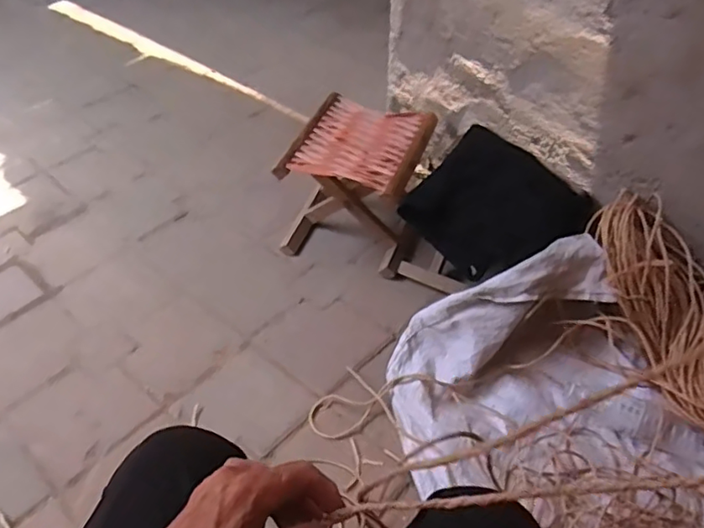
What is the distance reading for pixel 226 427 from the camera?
40.06 inches

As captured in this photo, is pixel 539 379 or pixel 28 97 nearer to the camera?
pixel 539 379

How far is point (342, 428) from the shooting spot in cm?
101.2

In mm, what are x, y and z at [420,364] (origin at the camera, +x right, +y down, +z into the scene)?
(126, 185, 1071)

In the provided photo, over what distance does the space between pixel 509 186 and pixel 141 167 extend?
0.99 meters

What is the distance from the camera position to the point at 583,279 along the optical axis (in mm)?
1078

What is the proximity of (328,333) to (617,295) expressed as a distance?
549mm

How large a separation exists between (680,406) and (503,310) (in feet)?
1.11

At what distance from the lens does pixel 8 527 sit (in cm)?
90.0

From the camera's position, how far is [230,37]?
2.16 meters

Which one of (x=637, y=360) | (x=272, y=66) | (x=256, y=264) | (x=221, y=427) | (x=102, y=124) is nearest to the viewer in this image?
(x=221, y=427)

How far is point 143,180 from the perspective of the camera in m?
1.54

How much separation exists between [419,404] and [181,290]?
1.890ft

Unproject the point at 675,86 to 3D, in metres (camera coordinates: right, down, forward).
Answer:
(0.549, -0.300, 1.003)

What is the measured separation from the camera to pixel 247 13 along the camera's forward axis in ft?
7.57

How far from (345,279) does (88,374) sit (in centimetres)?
54.9

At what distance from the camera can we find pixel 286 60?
199.1 cm

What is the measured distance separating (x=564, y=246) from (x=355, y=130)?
0.52 meters

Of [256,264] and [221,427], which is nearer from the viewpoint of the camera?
[221,427]

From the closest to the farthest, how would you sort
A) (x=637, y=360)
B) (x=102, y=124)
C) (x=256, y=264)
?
(x=637, y=360), (x=256, y=264), (x=102, y=124)

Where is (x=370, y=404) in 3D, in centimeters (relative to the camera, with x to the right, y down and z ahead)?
(3.3, 24.9, 103.9)

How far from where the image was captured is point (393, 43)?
1372mm

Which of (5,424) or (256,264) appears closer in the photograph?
(5,424)
